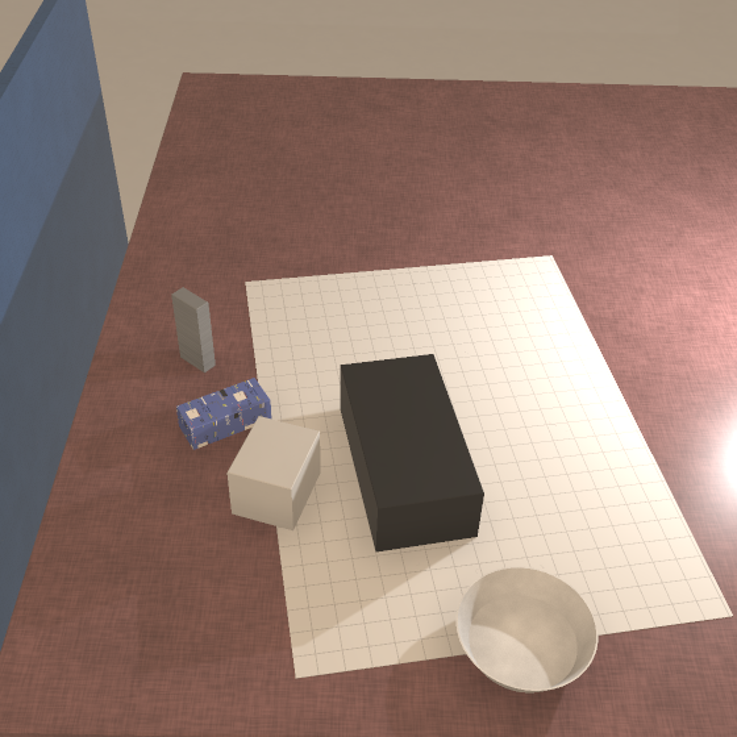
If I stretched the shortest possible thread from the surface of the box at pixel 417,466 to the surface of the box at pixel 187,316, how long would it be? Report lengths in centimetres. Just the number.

16.2

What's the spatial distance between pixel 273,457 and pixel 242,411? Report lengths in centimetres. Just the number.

10.9

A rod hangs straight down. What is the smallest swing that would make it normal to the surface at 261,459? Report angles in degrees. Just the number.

0

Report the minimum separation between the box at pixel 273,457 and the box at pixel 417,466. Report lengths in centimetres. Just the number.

3.7

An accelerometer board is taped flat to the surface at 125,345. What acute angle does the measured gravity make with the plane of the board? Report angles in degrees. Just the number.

90

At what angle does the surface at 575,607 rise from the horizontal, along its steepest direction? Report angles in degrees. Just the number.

65

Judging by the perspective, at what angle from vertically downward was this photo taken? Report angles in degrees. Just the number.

47

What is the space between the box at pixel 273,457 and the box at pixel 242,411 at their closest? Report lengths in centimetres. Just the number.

4.4

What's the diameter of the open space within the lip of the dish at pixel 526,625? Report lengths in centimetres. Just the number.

12.3

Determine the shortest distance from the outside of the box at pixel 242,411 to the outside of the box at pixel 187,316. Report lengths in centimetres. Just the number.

6.5

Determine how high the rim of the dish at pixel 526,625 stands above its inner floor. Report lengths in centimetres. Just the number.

2.6

